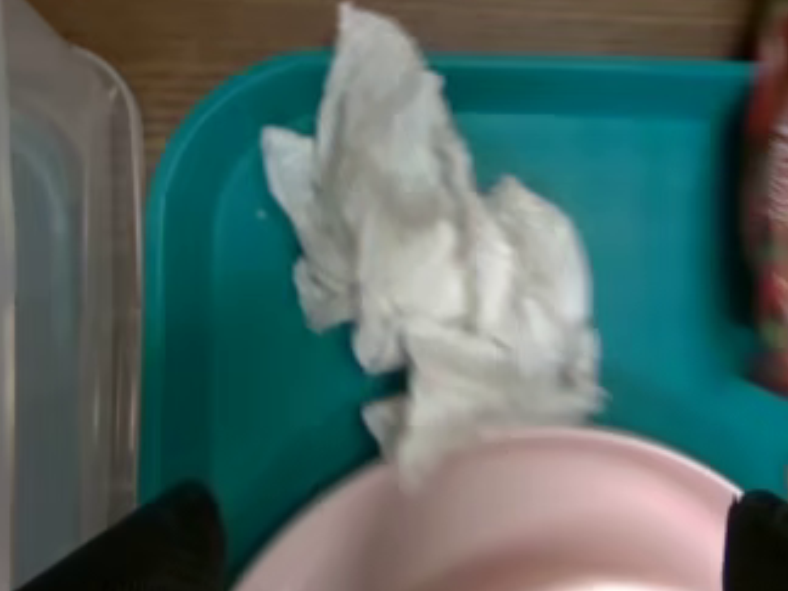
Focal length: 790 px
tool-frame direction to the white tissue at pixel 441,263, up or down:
down
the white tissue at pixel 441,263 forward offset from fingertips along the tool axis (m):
0.11
